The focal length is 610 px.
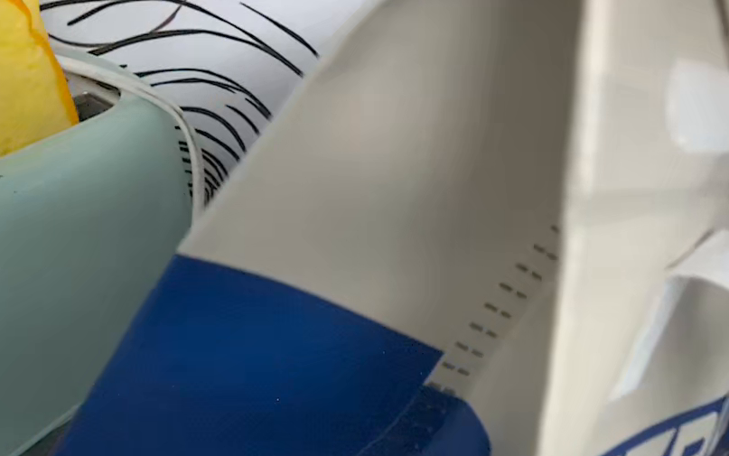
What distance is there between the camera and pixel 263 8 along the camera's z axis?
18.91 inches

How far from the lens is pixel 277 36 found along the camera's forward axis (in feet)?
1.639

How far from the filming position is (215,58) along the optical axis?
0.491 m

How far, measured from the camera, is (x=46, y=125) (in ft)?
1.153

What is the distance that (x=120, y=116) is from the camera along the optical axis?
0.364 metres

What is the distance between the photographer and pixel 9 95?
0.331m

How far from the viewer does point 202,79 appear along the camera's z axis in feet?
1.631

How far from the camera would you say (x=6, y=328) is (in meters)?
0.342

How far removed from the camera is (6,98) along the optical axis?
0.331 m

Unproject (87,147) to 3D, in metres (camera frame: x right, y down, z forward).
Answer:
(-0.140, -0.039, 0.348)

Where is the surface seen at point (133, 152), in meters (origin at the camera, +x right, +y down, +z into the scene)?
(-0.124, -0.039, 0.366)
